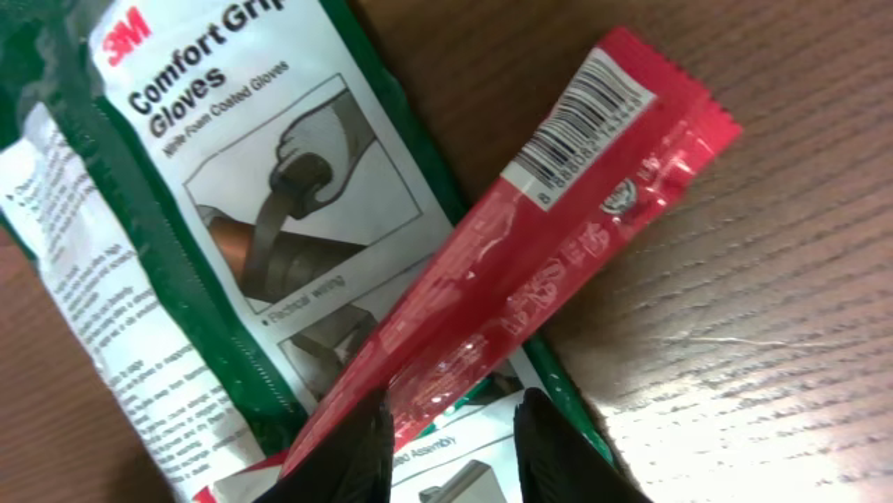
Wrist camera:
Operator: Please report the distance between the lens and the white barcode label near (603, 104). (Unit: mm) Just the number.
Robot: 82
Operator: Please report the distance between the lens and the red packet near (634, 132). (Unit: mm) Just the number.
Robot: 81
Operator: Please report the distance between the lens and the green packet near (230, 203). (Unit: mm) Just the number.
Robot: 112
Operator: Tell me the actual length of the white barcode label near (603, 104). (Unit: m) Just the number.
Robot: 0.027
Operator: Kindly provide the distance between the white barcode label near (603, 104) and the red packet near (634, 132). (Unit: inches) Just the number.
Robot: 0.3
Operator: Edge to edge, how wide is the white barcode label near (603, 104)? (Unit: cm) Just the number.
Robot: 1.2
